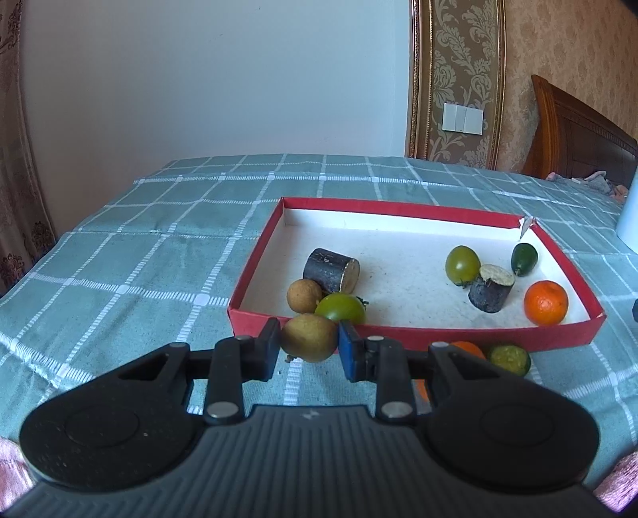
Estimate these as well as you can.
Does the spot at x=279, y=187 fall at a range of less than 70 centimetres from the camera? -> yes
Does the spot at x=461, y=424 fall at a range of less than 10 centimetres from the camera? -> yes
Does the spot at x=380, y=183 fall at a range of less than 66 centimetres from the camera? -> yes
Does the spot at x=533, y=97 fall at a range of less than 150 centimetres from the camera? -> yes
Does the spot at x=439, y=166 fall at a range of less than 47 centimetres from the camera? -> no
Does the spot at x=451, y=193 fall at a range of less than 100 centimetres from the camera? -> yes
